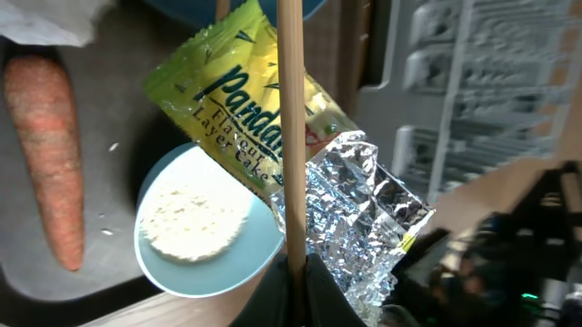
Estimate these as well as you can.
is the carrot at (x=45, y=155) behind the point at (x=456, y=14) depth-wise
Return a boolean.

False

Is the point at (x=205, y=247) out past 600 millimetres from the camera? Return a boolean.

False

how far apart the carrot at (x=45, y=155) and the point at (x=74, y=16)
Spell it out.

Seventy-nine millimetres.

Along the viewing direction, how far away is the point at (x=17, y=116)? Spell it out.

One hundred forty-four millimetres.

